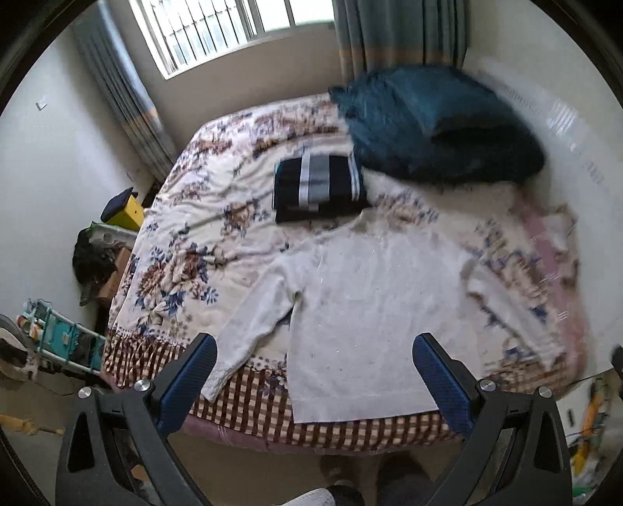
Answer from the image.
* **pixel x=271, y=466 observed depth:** 0.744 metres
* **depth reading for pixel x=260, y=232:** 0.773 metres
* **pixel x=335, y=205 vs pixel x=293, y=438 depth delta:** 0.296 metres
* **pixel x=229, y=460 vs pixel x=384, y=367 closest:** pixel x=384, y=367
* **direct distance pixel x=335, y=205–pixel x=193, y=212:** 0.586 metres
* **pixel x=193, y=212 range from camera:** 0.885 metres
